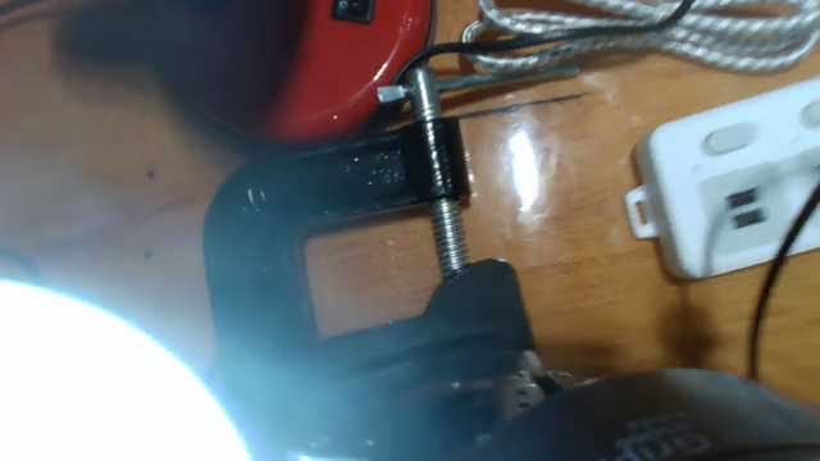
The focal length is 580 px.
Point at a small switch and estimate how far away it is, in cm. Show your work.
Pixel: (733, 136)
Opposite edges: (705, 146), (754, 131)
Apparent span = sqrt((754 - 705)**2 + (146 - 131)**2) = 51 px
Actual span ~ 2.1 cm
Distance = focal length * actual span / apparent span = 580 * 2.1 / 51 = 23.9 cm
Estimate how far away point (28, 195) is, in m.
0.33
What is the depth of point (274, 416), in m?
0.26
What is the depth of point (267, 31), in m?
0.28
